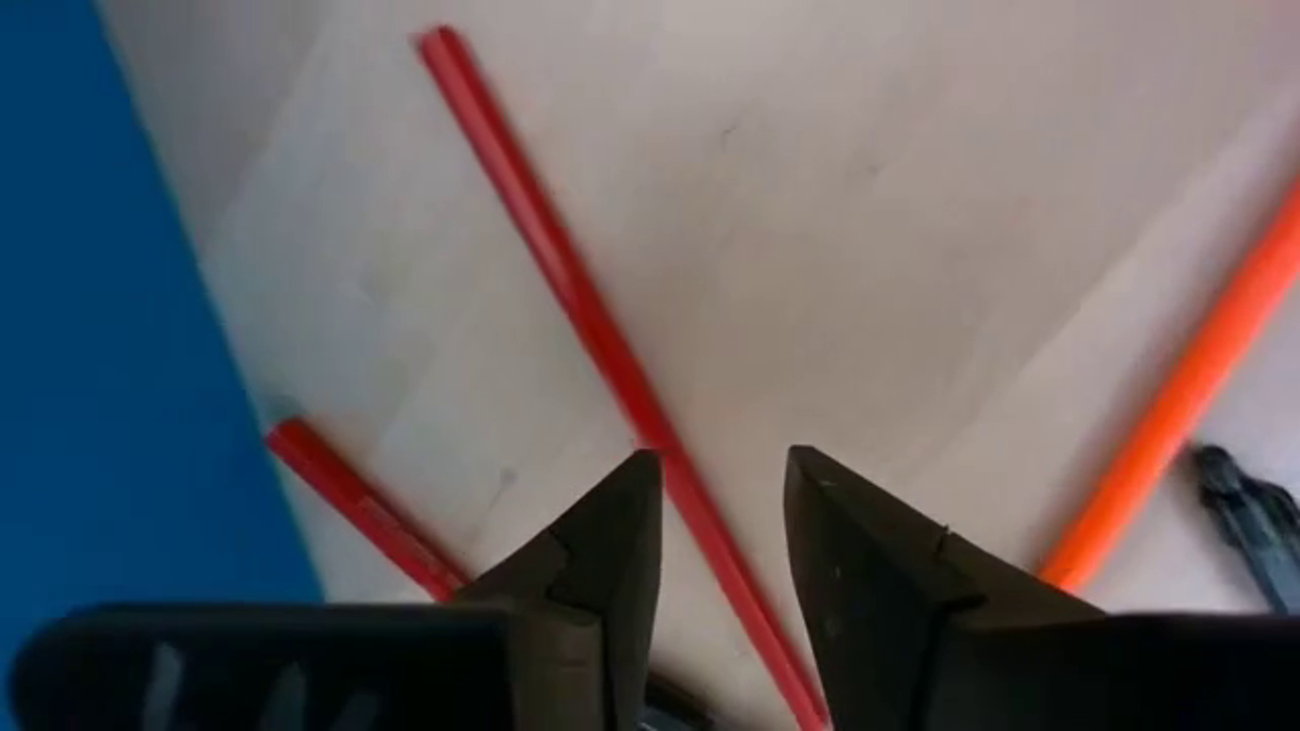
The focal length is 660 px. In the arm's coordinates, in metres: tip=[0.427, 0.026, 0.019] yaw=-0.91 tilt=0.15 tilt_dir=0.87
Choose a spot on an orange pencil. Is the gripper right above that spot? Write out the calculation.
Orange pencil: pixel (1248, 303)
Where the gripper would land: (710, 445)
Offset right in the picture ≈ 0.097 m
Offset up in the picture ≈ 0.029 m
Picture right, in the arm's axes = (cos(yaw), sin(yaw)) = (cos(-0.91), sin(-0.91)) = (0.614, -0.790)
Picture up, in the arm's axes = (-sin(yaw), cos(yaw)) = (0.790, 0.614)
Move = offset right · picture right + offset up · picture up = 0.097 · (0.614, -0.790) + 0.029 · (0.790, 0.614) = (0.082, -0.059) m
Goal = tip + move = (0.427, 0.026) + (0.082, -0.059) = (0.509, -0.033) m
Distance to move = √(0.082² + (-0.059)²) = 0.101 m
Lined up (within 0.02 m)? 0.101 ≥ 0.02, so no
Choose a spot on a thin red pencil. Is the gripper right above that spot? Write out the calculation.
Thin red pencil: pixel (443, 51)
Where the gripper would land: (710, 445)
Offset right in the picture ≈ -0.046 m
Offset up in the picture ≈ 0.073 m
Picture right, in the arm's axes = (cos(yaw), sin(yaw)) = (cos(-0.91), sin(-0.91)) = (0.614, -0.790)
Picture up, in the arm's axes = (-sin(yaw), cos(yaw)) = (0.790, 0.614)
Move = offset right · picture right + offset up · picture up = -0.046 · (0.614, -0.790) + 0.073 · (0.790, 0.614) = (0.029, 0.081) m
Goal = tip + move = (0.427, 0.026) + (0.029, 0.081) = (0.456, 0.107) m
Distance to move = √(0.029² + 0.081²) = 0.086 m
Lined up (within 0.02 m)? 0.086 ≥ 0.02, so no
